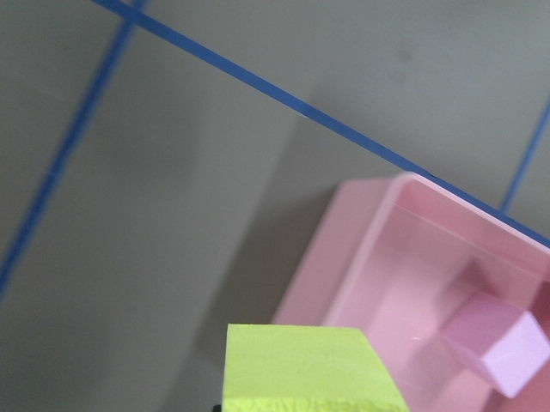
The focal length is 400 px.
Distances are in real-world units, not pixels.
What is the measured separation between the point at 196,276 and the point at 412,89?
26.0 cm

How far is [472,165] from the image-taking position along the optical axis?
395 mm

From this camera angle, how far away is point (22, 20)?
290 millimetres

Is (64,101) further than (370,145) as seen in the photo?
No

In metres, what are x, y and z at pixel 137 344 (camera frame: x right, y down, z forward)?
(-0.115, 0.115, 0.336)

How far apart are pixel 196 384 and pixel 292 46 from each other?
306 millimetres

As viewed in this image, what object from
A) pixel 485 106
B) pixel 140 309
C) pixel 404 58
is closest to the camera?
pixel 140 309

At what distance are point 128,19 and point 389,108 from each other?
0.233 meters

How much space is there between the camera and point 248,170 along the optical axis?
0.341 metres

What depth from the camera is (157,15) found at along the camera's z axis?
310 millimetres

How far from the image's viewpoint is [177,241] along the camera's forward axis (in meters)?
0.334

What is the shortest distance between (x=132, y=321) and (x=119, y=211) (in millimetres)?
93

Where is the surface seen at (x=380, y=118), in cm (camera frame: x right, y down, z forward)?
(9.7, -8.2, 36.6)

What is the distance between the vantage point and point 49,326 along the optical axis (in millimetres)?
317

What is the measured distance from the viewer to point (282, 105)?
0.342 meters

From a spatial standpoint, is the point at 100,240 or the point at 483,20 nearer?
the point at 100,240

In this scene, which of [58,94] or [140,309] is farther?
[140,309]

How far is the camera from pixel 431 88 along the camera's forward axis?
0.376m

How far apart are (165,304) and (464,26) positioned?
37.4cm

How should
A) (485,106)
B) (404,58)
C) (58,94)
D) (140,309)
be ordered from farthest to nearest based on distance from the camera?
(485,106), (404,58), (140,309), (58,94)

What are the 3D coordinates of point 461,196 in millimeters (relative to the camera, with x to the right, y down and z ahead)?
(186, -11, 397)

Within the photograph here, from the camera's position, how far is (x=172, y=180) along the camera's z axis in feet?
1.073

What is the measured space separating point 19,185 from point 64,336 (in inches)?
4.88
